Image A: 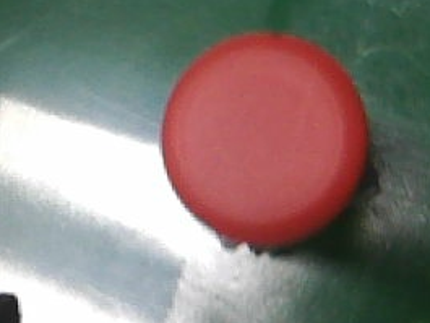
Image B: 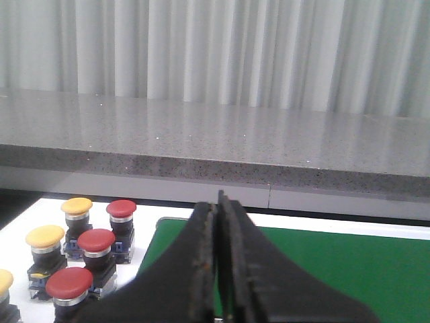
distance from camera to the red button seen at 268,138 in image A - 5.7 in
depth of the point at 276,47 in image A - 5.8 in
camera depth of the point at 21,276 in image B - 16.0 in
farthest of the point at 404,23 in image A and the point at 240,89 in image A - the point at 404,23 in image A
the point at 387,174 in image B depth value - 22.1 in
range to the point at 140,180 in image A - 8.7 in
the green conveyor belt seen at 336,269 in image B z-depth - 13.5 in
